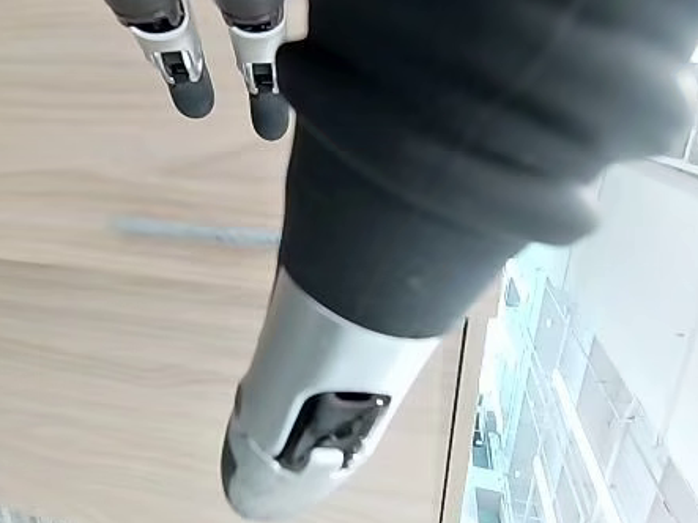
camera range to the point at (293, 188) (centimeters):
6.2
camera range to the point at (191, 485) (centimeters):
51.9
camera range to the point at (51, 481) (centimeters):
56.6
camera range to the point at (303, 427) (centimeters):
7.0
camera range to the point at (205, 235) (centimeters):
39.6
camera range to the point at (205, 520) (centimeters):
53.5
